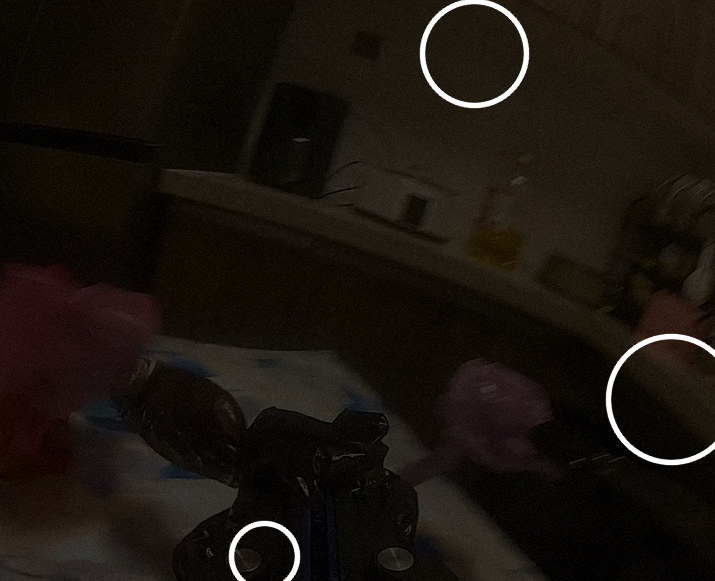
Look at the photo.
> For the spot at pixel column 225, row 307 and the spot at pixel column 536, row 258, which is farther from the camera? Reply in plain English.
From the camera's viewpoint, the farther of the spot at pixel column 225, row 307 and the spot at pixel column 536, row 258 is the spot at pixel column 536, row 258.
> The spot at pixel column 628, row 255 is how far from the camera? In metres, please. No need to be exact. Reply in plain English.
Looking through the camera, the spot at pixel column 628, row 255 is about 1.4 m away.
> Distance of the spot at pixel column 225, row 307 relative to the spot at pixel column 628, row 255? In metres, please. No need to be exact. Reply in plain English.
The distance from the spot at pixel column 628, row 255 to the spot at pixel column 225, row 307 is 1.3 m.
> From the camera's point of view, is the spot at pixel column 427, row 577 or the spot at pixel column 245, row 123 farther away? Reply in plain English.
Measured from the camera, the farther of the spot at pixel column 245, row 123 and the spot at pixel column 427, row 577 is the spot at pixel column 245, row 123.
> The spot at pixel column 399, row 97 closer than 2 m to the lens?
Yes
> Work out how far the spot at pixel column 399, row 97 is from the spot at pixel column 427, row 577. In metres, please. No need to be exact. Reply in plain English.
A string stretched from the spot at pixel column 399, row 97 to the spot at pixel column 427, row 577 would measure 1.5 m.
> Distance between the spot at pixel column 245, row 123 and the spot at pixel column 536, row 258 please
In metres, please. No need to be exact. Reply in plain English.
distance from the spot at pixel column 245, row 123 to the spot at pixel column 536, row 258 is roughly 1.1 m
